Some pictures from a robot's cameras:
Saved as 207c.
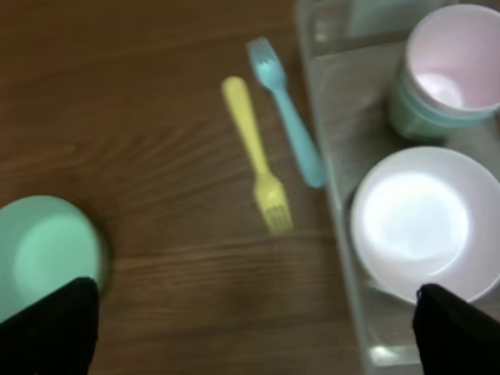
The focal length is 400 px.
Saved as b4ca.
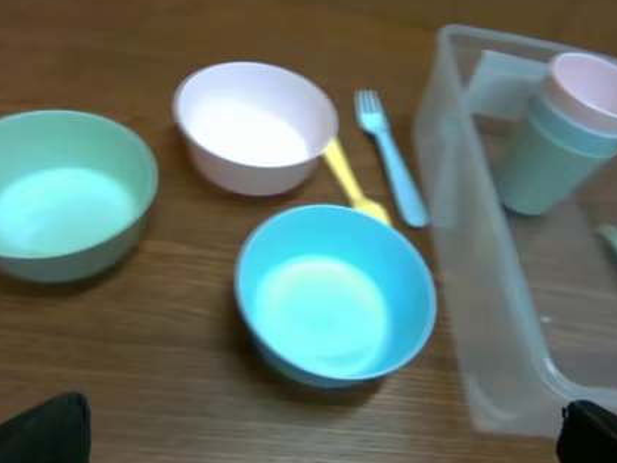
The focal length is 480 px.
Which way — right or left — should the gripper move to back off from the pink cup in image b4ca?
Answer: Left
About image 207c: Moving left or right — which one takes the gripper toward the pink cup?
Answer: Right
